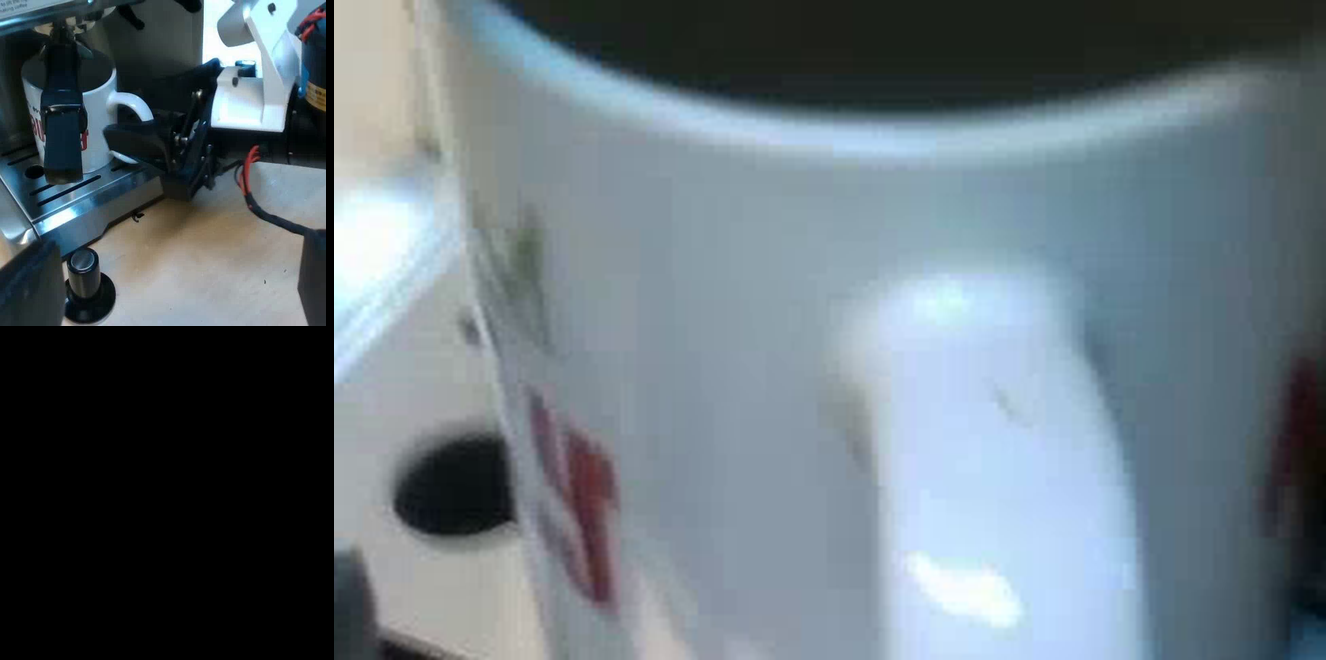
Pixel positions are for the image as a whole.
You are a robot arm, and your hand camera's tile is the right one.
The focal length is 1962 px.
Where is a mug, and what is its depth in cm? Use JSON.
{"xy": [889, 207], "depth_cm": 13.1}
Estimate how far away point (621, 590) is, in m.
0.171
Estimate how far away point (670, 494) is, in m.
0.156
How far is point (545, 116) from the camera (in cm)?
13.8
